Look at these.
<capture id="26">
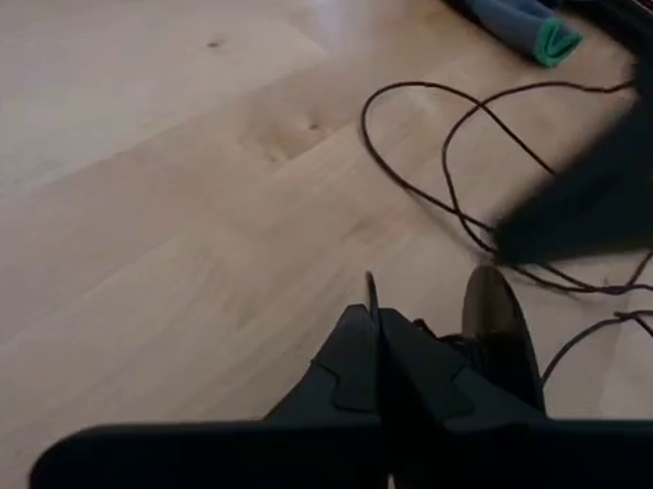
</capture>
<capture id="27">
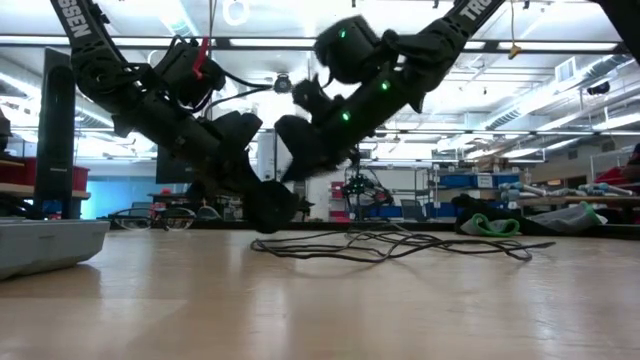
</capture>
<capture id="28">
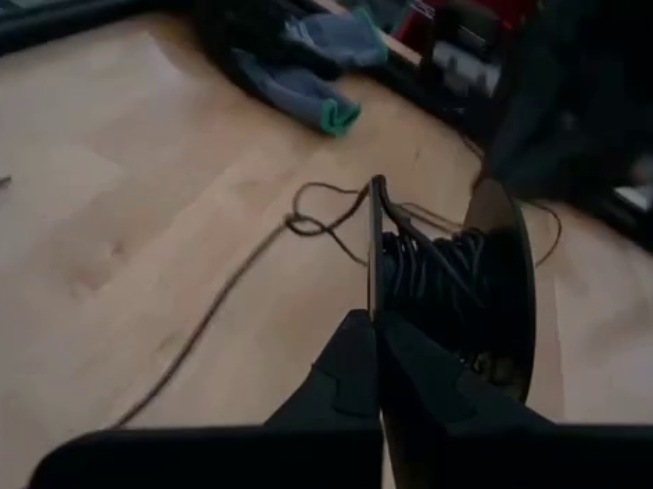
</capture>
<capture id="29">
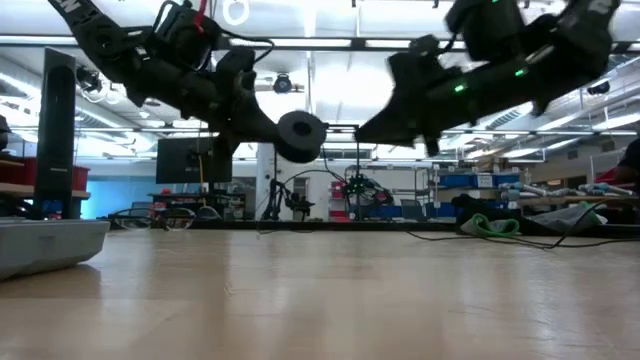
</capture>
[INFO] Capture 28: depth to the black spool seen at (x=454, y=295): 13 centimetres
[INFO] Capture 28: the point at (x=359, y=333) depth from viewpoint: 9 centimetres
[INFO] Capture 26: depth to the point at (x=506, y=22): 35 centimetres
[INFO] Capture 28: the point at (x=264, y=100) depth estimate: 42 centimetres
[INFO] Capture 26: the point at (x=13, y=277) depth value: 14 centimetres
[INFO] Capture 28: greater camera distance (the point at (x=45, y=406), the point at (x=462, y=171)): The point at (x=462, y=171)
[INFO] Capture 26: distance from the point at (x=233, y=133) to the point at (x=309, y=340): 10 centimetres
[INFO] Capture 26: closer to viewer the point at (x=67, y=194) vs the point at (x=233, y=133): The point at (x=67, y=194)
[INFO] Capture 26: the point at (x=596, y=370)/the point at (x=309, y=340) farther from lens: The point at (x=596, y=370)
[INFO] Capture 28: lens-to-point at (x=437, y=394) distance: 6 centimetres
